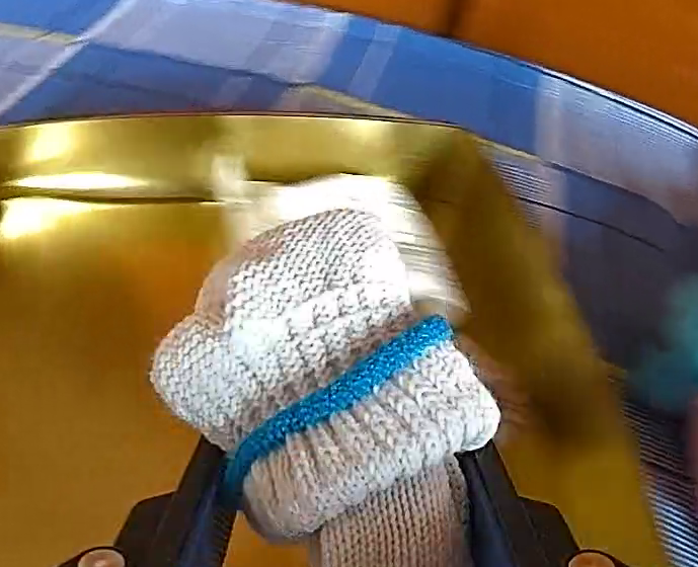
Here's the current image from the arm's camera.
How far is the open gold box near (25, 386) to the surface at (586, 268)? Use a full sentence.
The actual distance between the open gold box near (25, 386) and the surface at (586, 268) is close to 28.3 cm.
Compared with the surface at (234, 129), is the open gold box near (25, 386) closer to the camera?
Yes
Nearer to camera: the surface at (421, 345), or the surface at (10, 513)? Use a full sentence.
The nearer to the camera, of the surface at (421, 345) and the surface at (10, 513), is the surface at (421, 345).
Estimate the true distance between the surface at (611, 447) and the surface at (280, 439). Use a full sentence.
Measured in 3D, the distance from the surface at (611, 447) to the surface at (280, 439) is 14.6 cm.
